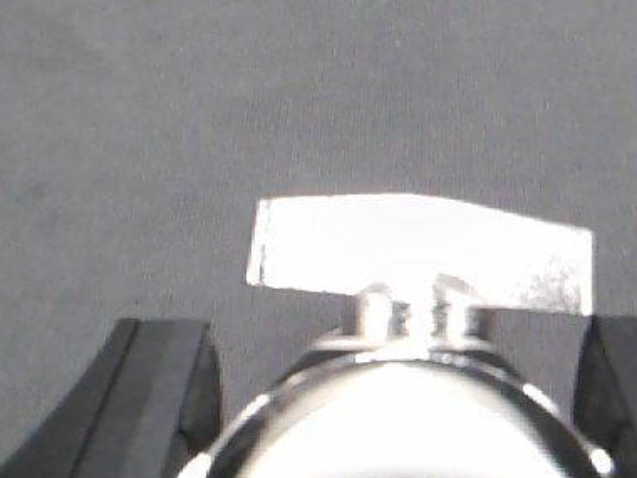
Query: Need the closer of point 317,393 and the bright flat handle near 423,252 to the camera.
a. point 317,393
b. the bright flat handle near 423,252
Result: a
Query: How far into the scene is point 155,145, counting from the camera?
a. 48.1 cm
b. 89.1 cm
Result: a
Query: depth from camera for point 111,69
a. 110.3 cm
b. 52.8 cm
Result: b
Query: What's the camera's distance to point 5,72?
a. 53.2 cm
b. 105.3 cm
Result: a
